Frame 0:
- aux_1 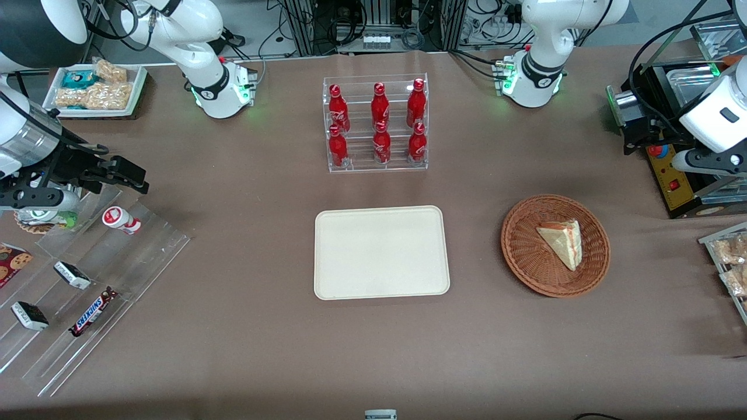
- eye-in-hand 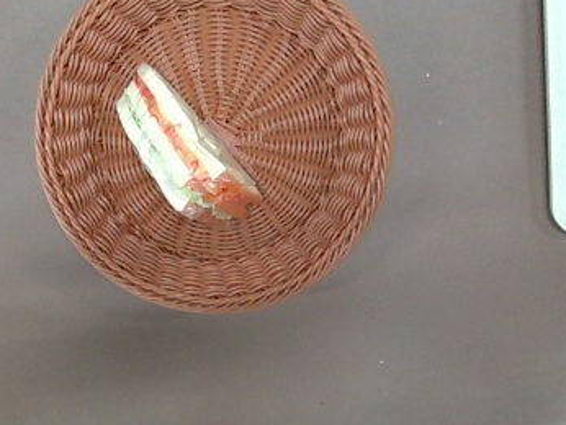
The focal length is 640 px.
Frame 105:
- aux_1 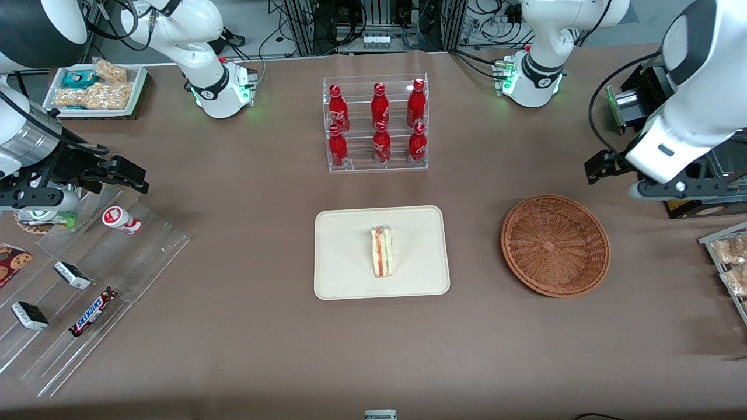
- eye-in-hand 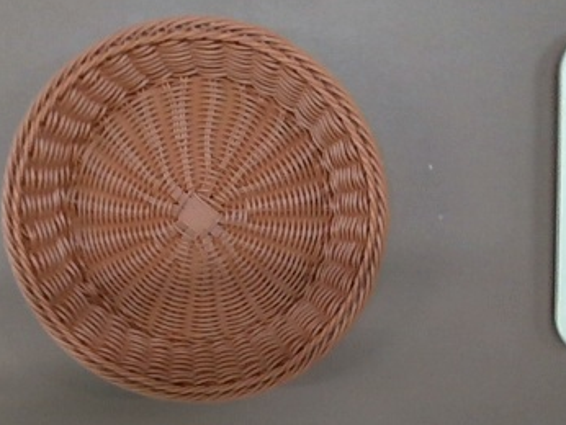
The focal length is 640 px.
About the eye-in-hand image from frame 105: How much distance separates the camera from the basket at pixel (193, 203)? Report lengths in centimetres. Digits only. 52.0
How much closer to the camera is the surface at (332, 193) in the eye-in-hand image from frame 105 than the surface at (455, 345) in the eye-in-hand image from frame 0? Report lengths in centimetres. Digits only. 12.1
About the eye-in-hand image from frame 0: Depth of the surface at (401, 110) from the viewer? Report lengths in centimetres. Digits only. 59.2
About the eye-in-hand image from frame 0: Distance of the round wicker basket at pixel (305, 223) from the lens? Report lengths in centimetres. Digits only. 58.6
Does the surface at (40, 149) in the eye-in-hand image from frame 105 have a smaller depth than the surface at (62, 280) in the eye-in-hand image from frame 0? Yes
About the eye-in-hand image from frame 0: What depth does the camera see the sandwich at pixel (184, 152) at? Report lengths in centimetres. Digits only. 47.1
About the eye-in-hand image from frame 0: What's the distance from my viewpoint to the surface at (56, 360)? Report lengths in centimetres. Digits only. 60.6
